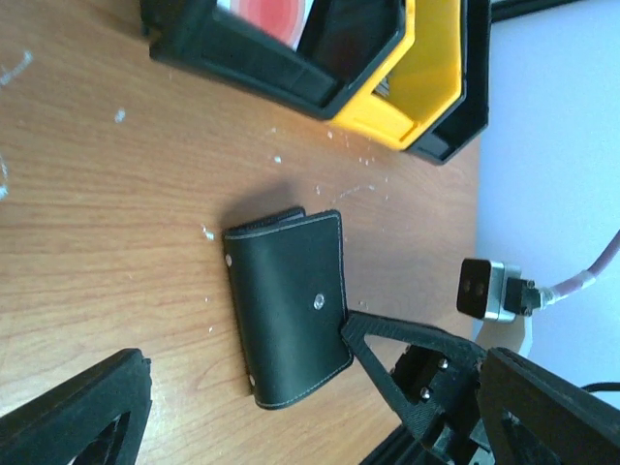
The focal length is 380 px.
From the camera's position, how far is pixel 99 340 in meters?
0.154

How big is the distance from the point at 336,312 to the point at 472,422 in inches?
3.95

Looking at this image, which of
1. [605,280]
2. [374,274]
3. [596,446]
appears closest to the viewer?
[596,446]

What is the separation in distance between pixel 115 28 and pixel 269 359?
0.176 m

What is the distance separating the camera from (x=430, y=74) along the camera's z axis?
308mm

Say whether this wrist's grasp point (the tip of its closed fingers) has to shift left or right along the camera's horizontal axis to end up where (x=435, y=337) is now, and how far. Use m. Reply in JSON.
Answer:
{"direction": "right", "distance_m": 0.077}

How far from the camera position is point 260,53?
0.168 metres

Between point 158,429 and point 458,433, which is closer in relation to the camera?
point 158,429

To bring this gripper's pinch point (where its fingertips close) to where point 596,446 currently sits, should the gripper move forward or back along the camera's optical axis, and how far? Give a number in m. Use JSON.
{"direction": "back", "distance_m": 0.037}

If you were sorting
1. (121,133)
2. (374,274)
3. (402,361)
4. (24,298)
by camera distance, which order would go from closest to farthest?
(24,298)
(121,133)
(402,361)
(374,274)

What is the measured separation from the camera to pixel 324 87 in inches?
8.30

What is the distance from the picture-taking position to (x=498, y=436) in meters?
0.086

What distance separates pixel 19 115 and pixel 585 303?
2.693 ft

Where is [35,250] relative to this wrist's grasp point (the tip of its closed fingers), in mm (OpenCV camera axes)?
(-99, -29, 40)

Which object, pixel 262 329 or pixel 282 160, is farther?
pixel 282 160

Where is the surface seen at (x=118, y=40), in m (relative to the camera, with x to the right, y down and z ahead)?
(-0.079, -0.081, 0.157)

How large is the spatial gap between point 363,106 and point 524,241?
62.1cm

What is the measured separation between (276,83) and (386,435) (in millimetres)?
374

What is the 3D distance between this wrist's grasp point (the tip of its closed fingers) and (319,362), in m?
0.147

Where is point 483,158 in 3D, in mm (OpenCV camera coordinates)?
(364, -155, 774)

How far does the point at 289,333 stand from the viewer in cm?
21.6

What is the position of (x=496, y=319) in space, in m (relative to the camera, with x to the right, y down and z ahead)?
(0.127, 0.057, 0.252)

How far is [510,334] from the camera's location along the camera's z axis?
0.834 feet

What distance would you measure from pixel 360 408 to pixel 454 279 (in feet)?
1.090

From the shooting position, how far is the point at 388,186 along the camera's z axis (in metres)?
0.387

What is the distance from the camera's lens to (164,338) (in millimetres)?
179

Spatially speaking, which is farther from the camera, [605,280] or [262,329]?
[605,280]
